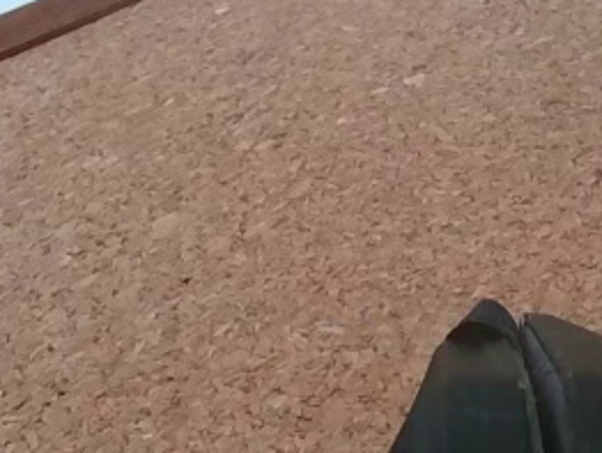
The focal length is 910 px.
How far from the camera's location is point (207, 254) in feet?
0.48

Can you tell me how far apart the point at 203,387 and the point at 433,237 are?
40 mm

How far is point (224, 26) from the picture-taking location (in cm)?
20.3

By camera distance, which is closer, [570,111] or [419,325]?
[419,325]

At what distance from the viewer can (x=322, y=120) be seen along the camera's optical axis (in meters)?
0.17

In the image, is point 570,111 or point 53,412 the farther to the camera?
point 570,111

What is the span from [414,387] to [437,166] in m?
0.04

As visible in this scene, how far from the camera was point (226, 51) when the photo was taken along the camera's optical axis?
0.635 feet

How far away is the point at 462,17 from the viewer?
0.18m

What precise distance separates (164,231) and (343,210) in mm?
30

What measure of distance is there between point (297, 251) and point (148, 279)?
0.02 meters

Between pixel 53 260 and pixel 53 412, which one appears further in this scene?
pixel 53 260

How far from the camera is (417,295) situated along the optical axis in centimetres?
12.8

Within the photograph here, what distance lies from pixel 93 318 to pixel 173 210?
25 millimetres

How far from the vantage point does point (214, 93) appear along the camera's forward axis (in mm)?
182

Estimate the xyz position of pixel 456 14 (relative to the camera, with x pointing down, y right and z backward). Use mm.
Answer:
(-44, 32, -185)

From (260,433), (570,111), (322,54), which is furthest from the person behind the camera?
(322,54)

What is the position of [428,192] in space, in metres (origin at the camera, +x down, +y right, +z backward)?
(-0.005, 0.021, -0.144)

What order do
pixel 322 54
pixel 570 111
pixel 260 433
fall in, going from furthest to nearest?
pixel 322 54
pixel 570 111
pixel 260 433

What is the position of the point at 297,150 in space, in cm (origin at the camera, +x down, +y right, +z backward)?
(-1.3, 0.0, -16.1)

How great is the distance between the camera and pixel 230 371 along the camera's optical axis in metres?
0.12

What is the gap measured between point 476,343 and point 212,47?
0.396 ft

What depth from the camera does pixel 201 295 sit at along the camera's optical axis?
13.8cm
